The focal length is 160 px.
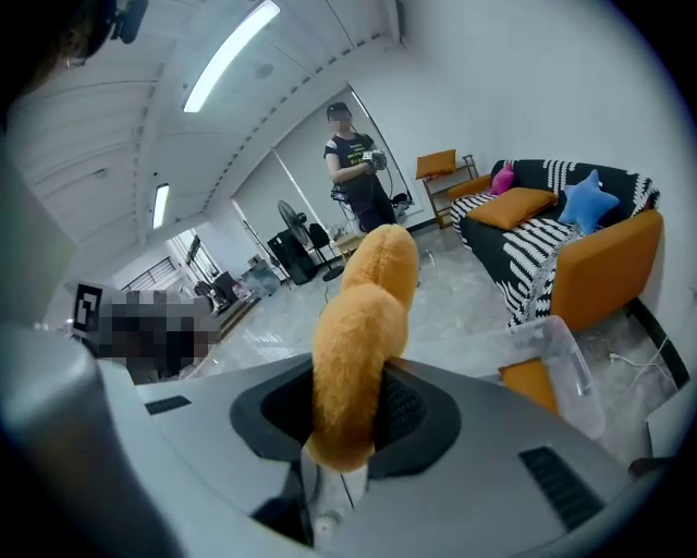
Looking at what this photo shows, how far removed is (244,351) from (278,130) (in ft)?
11.327

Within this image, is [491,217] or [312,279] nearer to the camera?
[491,217]

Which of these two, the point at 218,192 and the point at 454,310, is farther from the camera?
the point at 218,192

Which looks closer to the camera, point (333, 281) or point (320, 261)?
point (333, 281)

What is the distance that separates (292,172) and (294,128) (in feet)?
2.578

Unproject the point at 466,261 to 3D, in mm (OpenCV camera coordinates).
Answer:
(1021, -113, 1264)

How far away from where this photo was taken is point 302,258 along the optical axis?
2.959 metres

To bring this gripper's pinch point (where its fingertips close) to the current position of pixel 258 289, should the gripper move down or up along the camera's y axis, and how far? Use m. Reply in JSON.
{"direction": "down", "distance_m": 0.308}

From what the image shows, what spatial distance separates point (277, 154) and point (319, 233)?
171.5 cm

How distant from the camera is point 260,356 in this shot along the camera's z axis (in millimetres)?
1580

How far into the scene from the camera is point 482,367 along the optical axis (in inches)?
20.97

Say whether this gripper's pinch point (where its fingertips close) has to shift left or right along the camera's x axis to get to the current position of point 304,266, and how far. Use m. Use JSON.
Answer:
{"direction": "left", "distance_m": 0.825}

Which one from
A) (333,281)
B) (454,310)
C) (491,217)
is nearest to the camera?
(491,217)

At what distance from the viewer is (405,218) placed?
7.822 feet

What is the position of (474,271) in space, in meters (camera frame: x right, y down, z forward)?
(0.975, -0.016, 1.114)

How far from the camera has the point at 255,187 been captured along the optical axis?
9.661ft

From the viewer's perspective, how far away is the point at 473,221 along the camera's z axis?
105.7cm

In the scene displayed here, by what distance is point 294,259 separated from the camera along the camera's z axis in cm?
279.5

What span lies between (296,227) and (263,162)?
175.6 cm

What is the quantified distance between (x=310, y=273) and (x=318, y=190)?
1.509 meters

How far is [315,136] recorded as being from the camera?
2207 mm

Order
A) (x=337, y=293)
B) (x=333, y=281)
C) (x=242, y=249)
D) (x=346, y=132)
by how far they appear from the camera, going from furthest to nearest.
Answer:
(x=242, y=249), (x=333, y=281), (x=337, y=293), (x=346, y=132)

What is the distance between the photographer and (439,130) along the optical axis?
1.594m

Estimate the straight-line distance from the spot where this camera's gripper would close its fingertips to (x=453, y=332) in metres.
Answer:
0.993

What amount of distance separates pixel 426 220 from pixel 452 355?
86.29 inches

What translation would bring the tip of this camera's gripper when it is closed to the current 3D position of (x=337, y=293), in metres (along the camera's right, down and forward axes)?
(-0.151, 0.190, 1.903)

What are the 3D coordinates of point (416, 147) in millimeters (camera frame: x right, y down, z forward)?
(907, -1720, 1831)
